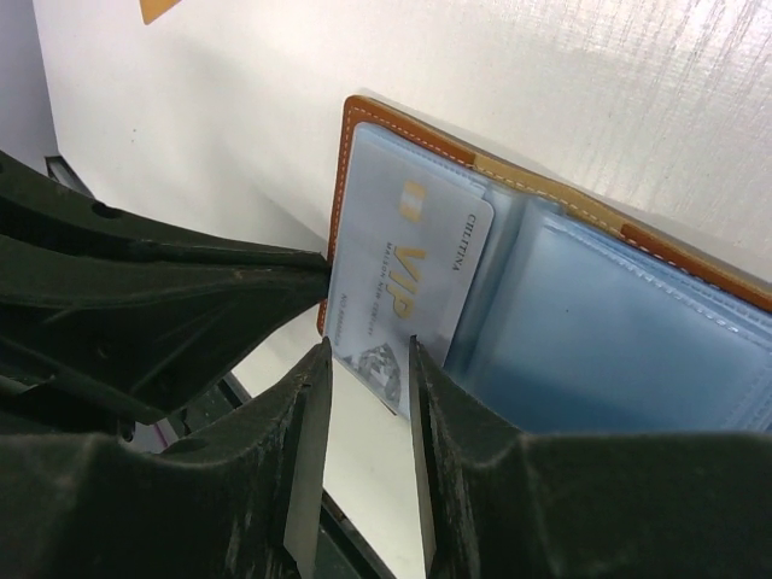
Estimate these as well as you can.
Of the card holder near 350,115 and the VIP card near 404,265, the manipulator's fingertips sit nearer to the VIP card.
